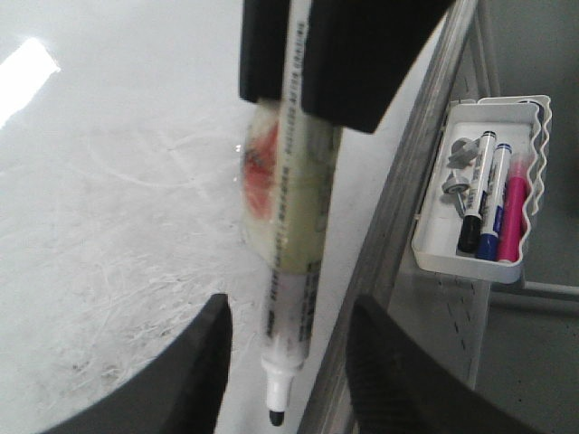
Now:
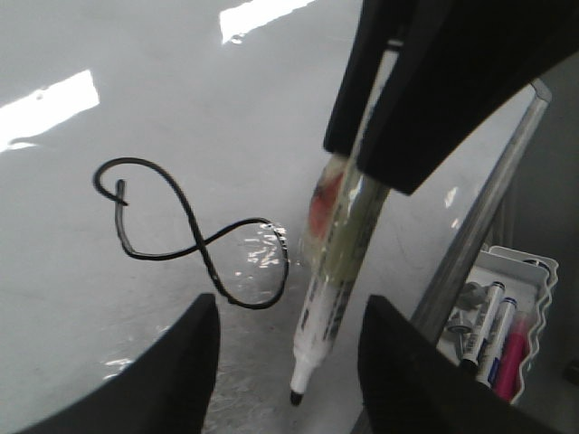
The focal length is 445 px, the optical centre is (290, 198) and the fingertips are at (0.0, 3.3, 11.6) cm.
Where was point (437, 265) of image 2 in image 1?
[406, 119]
